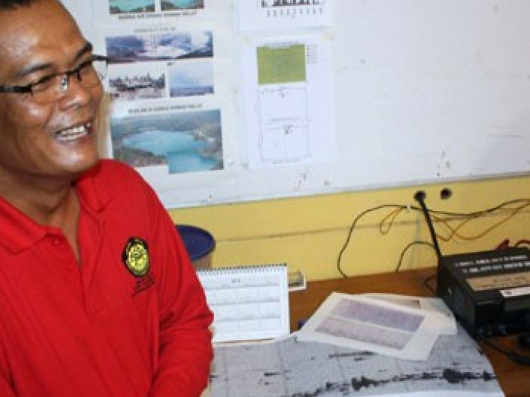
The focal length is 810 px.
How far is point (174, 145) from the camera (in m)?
1.888
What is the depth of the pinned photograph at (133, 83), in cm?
181.6
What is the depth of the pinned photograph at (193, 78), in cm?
184.7
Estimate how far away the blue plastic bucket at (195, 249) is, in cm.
186.5
